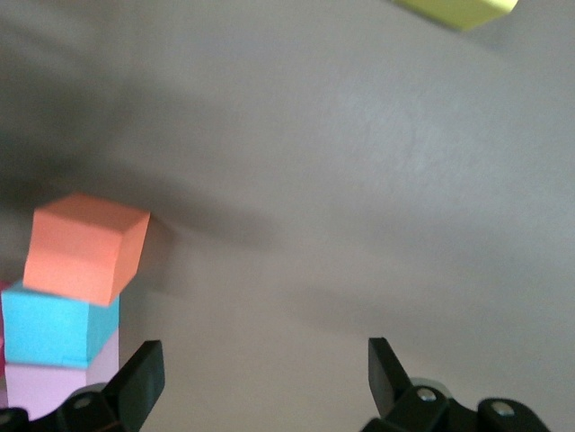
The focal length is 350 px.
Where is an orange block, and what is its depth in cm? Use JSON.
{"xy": [86, 242], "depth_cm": 24.2}
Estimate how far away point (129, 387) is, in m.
0.117
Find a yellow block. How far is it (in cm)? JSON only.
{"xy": [458, 13], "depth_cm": 25.2}
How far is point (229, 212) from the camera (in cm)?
30.4
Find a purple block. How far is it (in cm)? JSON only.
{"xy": [39, 389], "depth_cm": 26.7}
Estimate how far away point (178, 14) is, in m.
0.261
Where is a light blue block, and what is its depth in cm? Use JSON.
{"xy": [50, 330], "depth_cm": 25.7}
